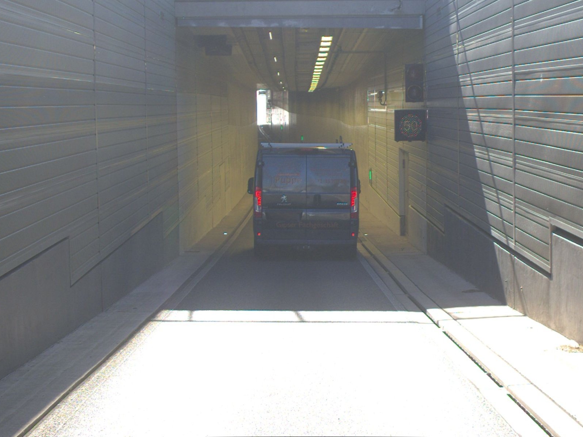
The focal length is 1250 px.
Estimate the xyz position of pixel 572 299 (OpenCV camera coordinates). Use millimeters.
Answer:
(2726, 785, 12077)

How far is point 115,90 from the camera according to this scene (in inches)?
594

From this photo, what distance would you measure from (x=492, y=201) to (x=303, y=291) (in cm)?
289

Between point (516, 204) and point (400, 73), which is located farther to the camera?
point (400, 73)

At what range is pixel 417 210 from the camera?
1216 inches

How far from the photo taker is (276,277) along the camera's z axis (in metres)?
19.7

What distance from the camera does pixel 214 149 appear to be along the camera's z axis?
31.1 metres

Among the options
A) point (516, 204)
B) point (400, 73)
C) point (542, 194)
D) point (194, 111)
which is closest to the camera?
point (542, 194)

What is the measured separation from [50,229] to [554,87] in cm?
530

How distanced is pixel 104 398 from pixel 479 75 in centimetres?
1077

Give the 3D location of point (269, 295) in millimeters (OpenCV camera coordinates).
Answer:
(-302, 1037, 16898)

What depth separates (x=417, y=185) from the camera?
3076cm

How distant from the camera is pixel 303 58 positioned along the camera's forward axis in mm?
36935

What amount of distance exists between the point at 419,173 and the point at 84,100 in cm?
1843

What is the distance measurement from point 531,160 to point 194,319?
4.21 meters

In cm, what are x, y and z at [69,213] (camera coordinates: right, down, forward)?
(-215, -5, 1212)

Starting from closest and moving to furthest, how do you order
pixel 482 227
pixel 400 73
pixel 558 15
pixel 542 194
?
pixel 558 15, pixel 542 194, pixel 482 227, pixel 400 73

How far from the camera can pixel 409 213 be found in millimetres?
31281

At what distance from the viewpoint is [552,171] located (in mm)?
13038

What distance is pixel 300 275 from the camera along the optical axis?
20208mm

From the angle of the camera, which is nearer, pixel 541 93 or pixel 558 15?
pixel 558 15

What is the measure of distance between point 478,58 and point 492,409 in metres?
10.4

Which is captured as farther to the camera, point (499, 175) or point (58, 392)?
point (499, 175)
